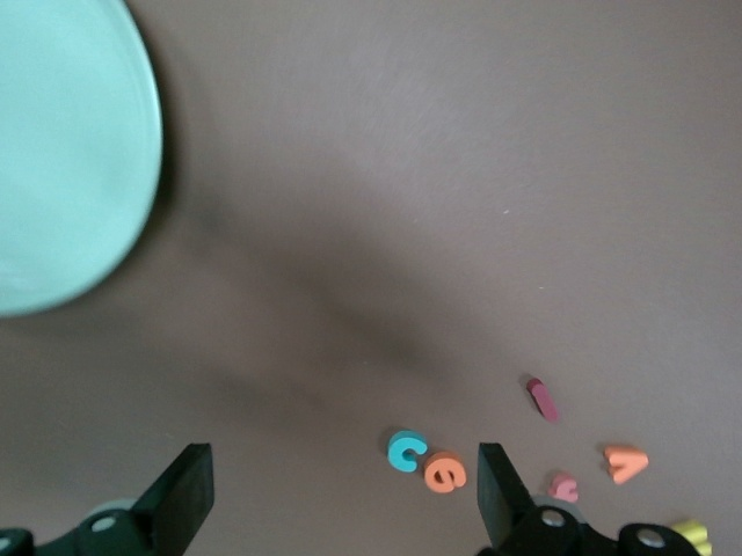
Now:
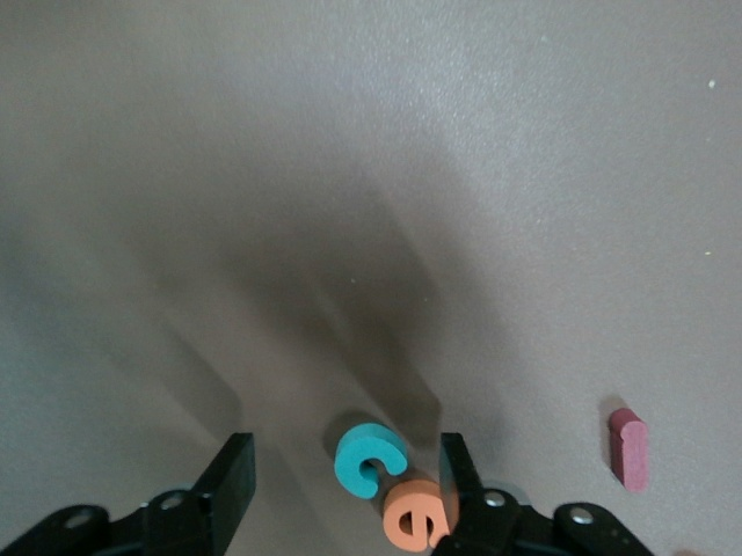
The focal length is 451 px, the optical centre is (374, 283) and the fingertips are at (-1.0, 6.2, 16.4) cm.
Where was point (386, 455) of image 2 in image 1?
[415, 445]
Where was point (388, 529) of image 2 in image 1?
[429, 483]
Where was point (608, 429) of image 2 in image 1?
[527, 390]
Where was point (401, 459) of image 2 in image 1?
[423, 445]
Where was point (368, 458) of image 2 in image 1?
[406, 449]
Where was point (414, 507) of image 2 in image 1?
[440, 467]
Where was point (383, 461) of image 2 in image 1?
[414, 449]
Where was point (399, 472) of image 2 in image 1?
[424, 451]
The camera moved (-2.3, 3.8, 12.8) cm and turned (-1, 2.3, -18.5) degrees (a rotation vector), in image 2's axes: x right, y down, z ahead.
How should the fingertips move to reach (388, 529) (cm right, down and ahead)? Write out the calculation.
In image 1: (429, 483)
Lens distortion: small
With the camera's turn undone = (429, 483) rotated by (1, -2.3, 18.5) degrees = (346, 478)
Shift in y = 478 − 529 = -51 px
Pixels from centre = 478 − 283 = 195 px
Depth = (focal length × move down − pixels from centre × move ahead) / shift = (451 × 3.8 − 195 × 12.8) / (-51) = (1713.8 − 2496) / (-51) = -782.2 / (-51) = 15.3 cm
Right of the camera = (x − centre x) × depth / focal length = (388 − 374) × 15.3 / 451 = 0.5 cm
Down from the camera = (y − centre y) × depth / focal length = (529 − 283) × 15.3 / 451 = 8.3 cm
Offset = (right, down, depth) − fingertips = (0.5, 8.3, 15.3) − (-1.0, 6.2, 16.4) = (1.5, 2.1, -1.1) cm
Between the fingers? no
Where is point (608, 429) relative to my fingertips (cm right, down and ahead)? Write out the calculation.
In image 1: (527, 390)
Lens distortion: small
With the camera's turn undone = (527, 390) rotated by (1, -2.3, 18.5) degrees = (467, 420)
Shift in x = 467 − 608 = -141 px
Pixels from centre = 467 − 374 = 93 px
Depth = (focal length × move right − pixels from centre × move ahead) / shift = (451 × (-2.3) − 93 × 12.8) / (-141) = (-1037.3 − 1190.4) / (-141) = -2227.7 / (-141) = 15.8 cm
Right of the camera = (x − centre x) × depth / focal length = (608 − 374) × 15.8 / 451 = 8.2 cm
Down from the camera = (y − centre y) × depth / focal length = (429 − 283) × 15.8 / 451 = 5.1 cm
Offset = (right, down, depth) − fingertips = (8.2, 5.1, 15.8) − (-1.0, 6.2, 16.4) = (9.2, -1.1, -0.6) cm
Between the fingers? no
